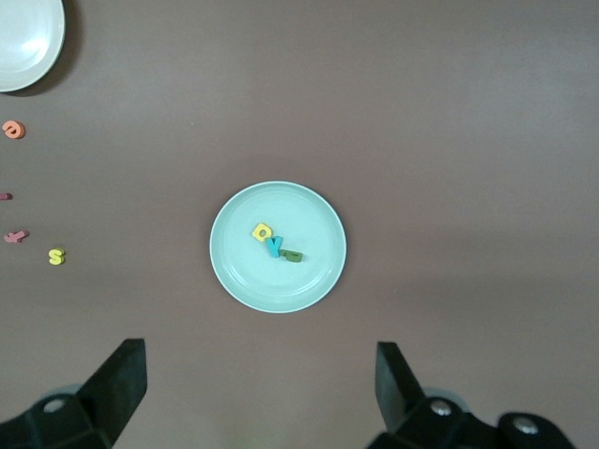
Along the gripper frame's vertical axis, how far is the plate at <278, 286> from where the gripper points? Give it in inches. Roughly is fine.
down 4
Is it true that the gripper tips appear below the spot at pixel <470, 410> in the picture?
no
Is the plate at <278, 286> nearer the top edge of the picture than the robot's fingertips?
yes
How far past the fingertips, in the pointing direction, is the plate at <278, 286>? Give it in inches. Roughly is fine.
17
